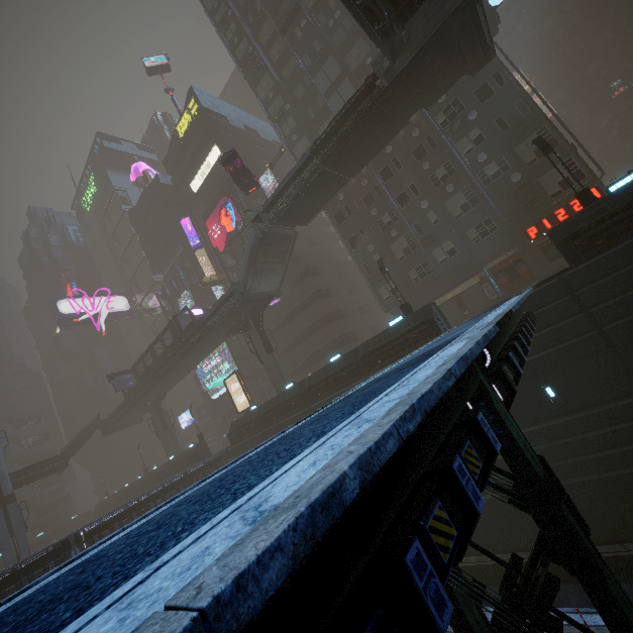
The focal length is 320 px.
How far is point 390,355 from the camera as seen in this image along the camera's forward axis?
21.1 meters

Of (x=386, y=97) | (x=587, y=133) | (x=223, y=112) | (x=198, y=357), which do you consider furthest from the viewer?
(x=587, y=133)

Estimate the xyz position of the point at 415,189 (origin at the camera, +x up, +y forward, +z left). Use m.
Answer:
(11.00, 27.95, -8.56)

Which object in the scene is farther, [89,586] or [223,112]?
[223,112]

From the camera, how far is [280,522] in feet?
3.84

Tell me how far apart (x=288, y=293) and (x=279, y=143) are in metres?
31.9

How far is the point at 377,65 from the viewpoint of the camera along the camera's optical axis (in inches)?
735

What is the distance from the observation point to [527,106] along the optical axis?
23.9 meters

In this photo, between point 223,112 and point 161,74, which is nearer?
point 223,112

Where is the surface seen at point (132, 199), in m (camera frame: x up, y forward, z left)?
(26.07, 72.27, 40.89)

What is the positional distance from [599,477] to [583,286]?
892 centimetres

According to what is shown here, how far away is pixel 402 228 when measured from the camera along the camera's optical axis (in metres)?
30.4

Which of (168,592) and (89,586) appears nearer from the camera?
(168,592)

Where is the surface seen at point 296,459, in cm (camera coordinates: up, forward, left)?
(-111, 250, 16)

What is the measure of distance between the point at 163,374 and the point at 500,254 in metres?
38.1

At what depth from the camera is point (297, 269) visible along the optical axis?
37.7 m

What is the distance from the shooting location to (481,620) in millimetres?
6315

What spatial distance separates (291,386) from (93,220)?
257 feet

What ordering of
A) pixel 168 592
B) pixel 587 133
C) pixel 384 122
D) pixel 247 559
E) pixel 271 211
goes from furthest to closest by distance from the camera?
1. pixel 587 133
2. pixel 271 211
3. pixel 384 122
4. pixel 168 592
5. pixel 247 559

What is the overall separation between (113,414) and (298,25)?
5439cm

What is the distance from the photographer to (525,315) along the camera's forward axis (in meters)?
14.2

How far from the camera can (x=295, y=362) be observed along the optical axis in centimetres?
3961

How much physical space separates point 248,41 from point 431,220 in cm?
3007
